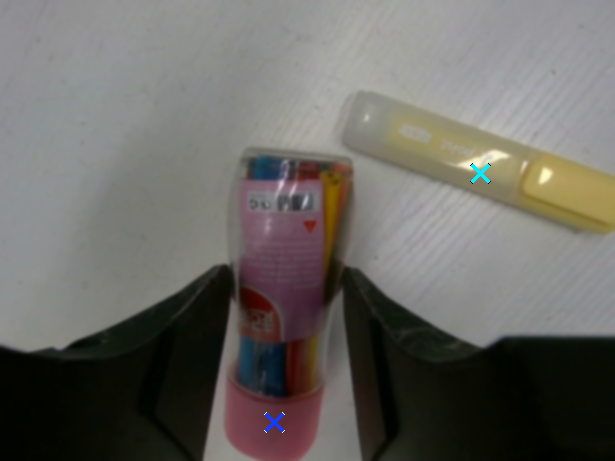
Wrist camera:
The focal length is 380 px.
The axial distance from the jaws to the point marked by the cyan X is 1.4 inches.
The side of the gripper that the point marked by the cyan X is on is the right.
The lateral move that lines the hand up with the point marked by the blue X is 0.2 inches to the left.
